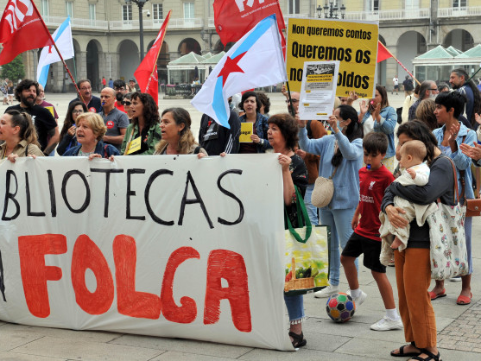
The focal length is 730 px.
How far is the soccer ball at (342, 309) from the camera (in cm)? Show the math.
Edges: (340, 292), (340, 322)
True span ~ 22.4 cm
Span in pixels = 322 - 292 = 30 px
Depth = focal length * true span / span in pixels = 730 * 22.4 / 30 = 545.1 cm
